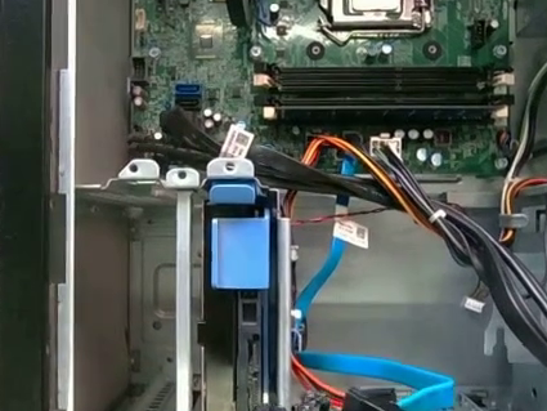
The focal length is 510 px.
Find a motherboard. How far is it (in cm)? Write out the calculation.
Location: (296, 26)
Edge pixels: (134, 43), (510, 43)
Size in the image = 510 - 134 = 376 px
True size ≈ 24.3 cm
Depth = focal length · true size / size in the image = 510 · 24.3 / 376 = 33.0 cm
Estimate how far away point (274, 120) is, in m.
0.325
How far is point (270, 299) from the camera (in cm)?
19.8
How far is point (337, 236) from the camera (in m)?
0.279
